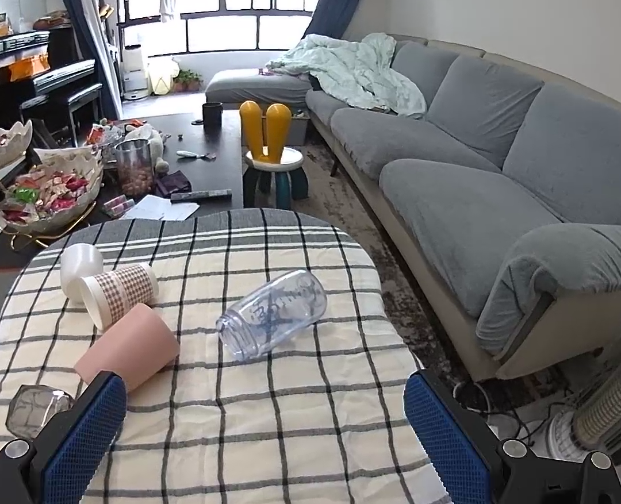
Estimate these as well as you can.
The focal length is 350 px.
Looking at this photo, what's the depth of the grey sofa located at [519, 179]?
The grey sofa located at [519, 179] sits about 48.6 inches away.

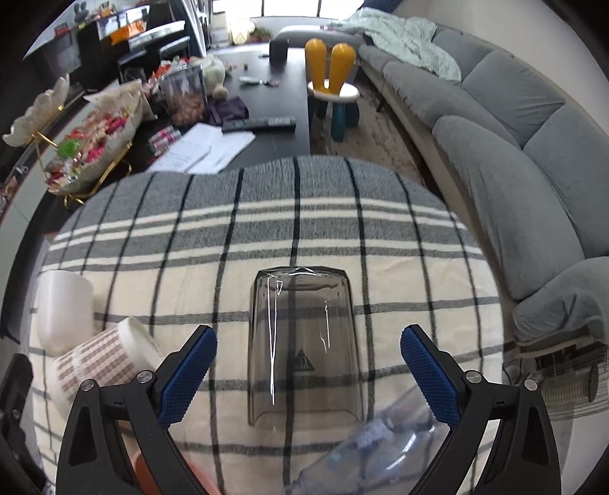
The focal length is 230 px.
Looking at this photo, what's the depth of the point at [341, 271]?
The point at [341, 271] sits about 7.8 inches away.

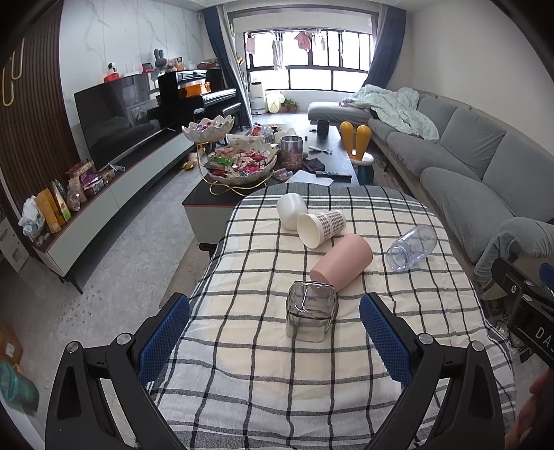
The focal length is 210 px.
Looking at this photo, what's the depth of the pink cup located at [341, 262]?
The pink cup located at [341, 262] sits about 13.4 inches away.

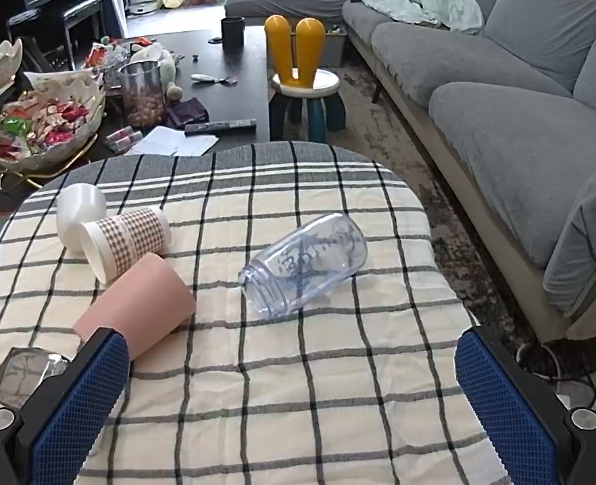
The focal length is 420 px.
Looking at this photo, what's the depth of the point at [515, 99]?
The point at [515, 99] sits about 41.3 inches away.

